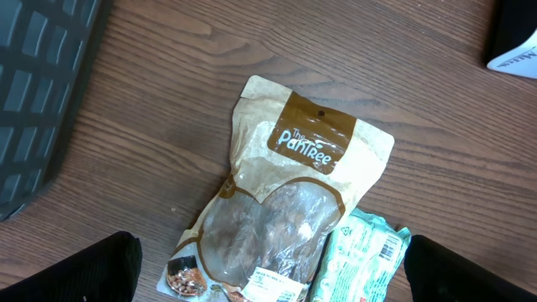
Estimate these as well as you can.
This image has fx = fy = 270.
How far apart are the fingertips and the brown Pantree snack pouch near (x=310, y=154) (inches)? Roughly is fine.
About 6 in.
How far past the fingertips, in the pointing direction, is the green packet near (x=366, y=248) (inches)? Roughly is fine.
5 in from the fingertips.
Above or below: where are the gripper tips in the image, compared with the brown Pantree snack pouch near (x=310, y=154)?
The gripper tips appear below the brown Pantree snack pouch near (x=310, y=154) in the image.
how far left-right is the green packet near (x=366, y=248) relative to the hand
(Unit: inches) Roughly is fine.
Estimate: 4 in right.
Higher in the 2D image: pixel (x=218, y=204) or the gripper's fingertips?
In the 2D image, pixel (x=218, y=204) appears higher than the gripper's fingertips.
